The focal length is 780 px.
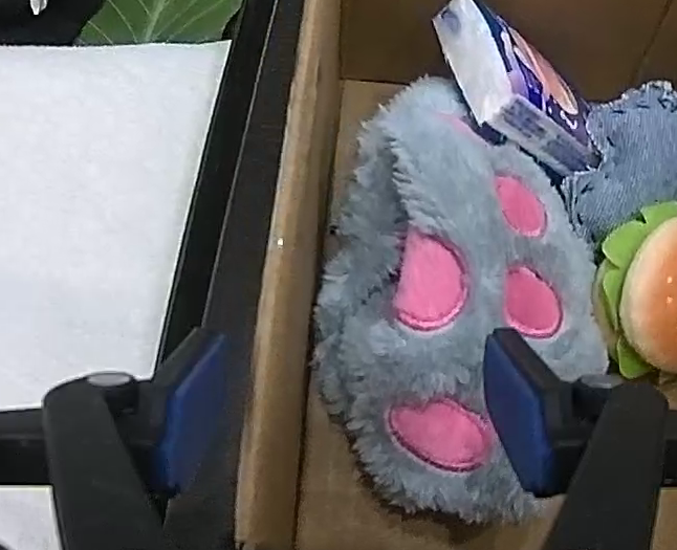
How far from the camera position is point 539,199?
22.5cm

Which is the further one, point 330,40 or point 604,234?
point 604,234

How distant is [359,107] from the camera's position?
0.29m

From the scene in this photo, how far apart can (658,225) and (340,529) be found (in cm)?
13.9

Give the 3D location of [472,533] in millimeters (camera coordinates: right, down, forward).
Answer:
(40, 81, 230)

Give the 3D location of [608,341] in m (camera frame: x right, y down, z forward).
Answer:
(0.083, 0.022, 0.232)

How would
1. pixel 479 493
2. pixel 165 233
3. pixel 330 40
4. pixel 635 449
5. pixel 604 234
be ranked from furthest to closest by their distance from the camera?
pixel 165 233 > pixel 604 234 > pixel 330 40 > pixel 479 493 > pixel 635 449

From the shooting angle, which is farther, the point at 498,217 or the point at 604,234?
the point at 604,234

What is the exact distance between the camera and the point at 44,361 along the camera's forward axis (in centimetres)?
26.2

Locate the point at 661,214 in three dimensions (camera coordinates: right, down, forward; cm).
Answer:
(10.6, -1.8, 24.0)

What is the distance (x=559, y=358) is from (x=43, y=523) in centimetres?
17.1

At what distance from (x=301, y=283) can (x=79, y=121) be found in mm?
162

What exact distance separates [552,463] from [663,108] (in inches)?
7.29

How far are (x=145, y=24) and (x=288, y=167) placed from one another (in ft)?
2.79

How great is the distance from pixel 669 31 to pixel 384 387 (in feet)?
0.57

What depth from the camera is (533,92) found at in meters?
0.23

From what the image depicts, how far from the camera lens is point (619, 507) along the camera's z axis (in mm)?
74

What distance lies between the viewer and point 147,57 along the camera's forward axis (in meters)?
0.33

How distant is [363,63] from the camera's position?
0.959 ft

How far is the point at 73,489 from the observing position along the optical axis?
77 mm

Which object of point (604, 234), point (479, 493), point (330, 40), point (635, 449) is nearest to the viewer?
point (635, 449)

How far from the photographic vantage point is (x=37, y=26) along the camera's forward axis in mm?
840
